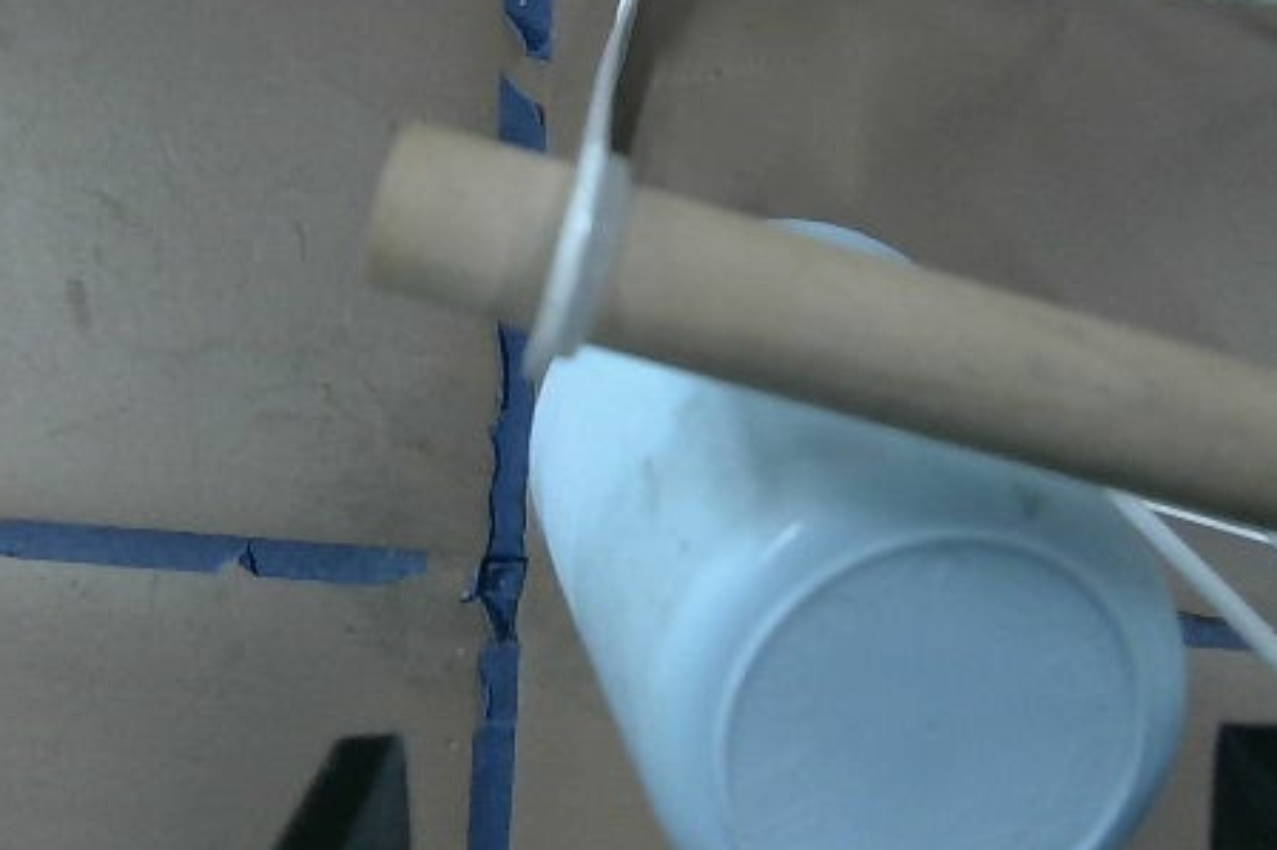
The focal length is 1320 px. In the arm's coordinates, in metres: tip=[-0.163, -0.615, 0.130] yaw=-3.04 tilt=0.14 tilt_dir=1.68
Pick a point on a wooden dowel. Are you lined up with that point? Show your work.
Wooden dowel: pixel (729, 297)
Where the gripper would land: (805, 769)
Gap right in the image ≈ -0.009 m
Gap up in the image ≈ 0.070 m
Image right, in the arm's axes = (cos(yaw), sin(yaw)) = (cos(-3.04), sin(-3.04)) = (-0.995, -0.101)
Image up, in the arm's axes = (-sin(yaw), cos(yaw)) = (0.101, -0.995)
Move = gap right × image right + gap up × image up = -0.009 × (-0.995, -0.101) + 0.070 × (0.101, -0.995) = (0.016, -0.069) m
Target = tip + move = (-0.163, -0.615) + (0.016, -0.069) = (-0.147, -0.684) m
Distance to move = √(0.016² + (-0.069)²) = 0.071 m
Lined up (within 0.02 m)? 0.071 ≥ 0.02, so no
